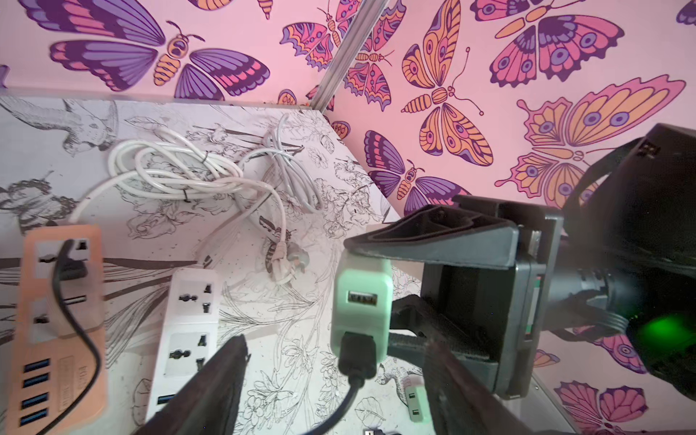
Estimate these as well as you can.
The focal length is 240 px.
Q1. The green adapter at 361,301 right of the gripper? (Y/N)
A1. Y

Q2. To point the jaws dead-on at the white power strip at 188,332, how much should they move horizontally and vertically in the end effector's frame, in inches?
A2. 5.7 to the left; 4.6 down

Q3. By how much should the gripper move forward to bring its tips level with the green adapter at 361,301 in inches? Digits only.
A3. 0.6

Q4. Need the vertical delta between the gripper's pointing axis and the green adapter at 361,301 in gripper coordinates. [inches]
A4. 0.3 up

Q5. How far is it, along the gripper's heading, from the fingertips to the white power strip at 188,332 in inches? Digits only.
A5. 4.0

